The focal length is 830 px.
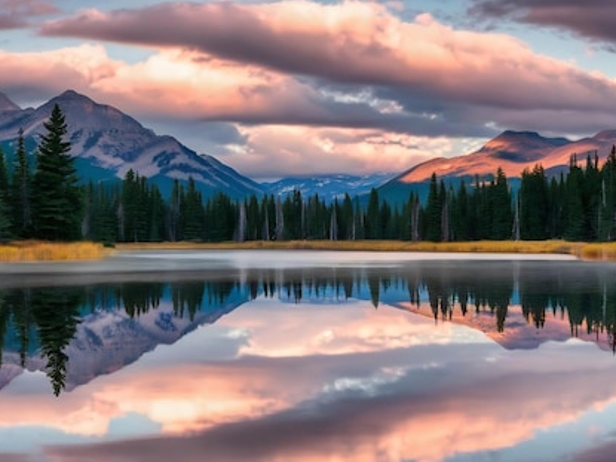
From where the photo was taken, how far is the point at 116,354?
22.7 meters

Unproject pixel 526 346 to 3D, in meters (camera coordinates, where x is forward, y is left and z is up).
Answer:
(24.11, -6.35, -3.37)

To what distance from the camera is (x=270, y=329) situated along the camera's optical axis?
93.0 feet

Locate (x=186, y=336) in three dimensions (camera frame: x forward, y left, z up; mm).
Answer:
(26554, 3884, -3365)

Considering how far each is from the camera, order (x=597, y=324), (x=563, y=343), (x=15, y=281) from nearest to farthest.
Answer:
(x=563, y=343) < (x=597, y=324) < (x=15, y=281)

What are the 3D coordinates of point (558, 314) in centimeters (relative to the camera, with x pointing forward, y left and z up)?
(3287, -995, -330)

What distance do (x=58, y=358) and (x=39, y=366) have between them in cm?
110

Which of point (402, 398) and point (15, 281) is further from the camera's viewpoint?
point (15, 281)

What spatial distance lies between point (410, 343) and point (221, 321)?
8.69m

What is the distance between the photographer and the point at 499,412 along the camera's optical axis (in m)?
14.9

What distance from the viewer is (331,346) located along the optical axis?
948 inches

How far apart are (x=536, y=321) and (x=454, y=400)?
15.4 metres

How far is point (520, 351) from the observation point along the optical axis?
23207mm

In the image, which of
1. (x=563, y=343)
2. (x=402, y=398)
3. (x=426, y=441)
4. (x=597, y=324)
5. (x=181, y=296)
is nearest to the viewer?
(x=426, y=441)

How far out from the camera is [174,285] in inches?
1935

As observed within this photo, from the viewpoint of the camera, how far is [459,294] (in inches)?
1636

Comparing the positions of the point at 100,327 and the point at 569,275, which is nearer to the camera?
the point at 100,327

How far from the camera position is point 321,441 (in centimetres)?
1272

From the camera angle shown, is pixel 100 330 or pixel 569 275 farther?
pixel 569 275

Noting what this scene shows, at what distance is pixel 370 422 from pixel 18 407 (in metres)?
6.66

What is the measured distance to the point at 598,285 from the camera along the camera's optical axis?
46501 mm

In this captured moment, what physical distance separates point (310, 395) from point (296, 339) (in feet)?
30.2

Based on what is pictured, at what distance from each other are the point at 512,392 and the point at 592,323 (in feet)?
45.5
